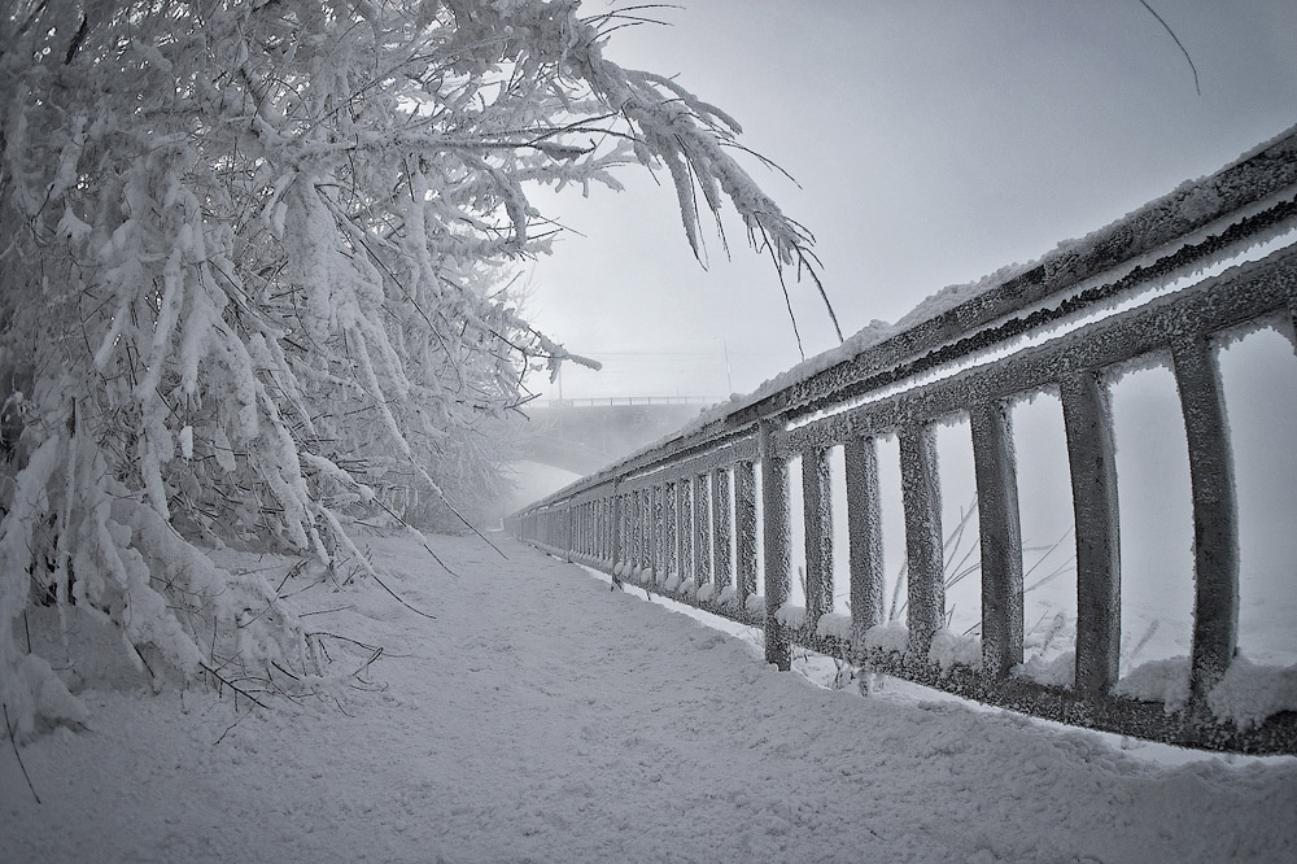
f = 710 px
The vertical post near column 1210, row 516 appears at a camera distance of 1.31 metres.
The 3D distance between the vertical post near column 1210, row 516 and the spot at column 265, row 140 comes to 1.99 metres.
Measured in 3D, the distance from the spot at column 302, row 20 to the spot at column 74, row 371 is 0.91 metres.
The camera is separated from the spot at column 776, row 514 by 1.72 metres.
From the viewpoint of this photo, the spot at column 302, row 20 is 1.61 metres away.
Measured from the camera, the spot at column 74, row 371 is 1.47 metres away.
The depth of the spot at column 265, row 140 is 1.47 metres.
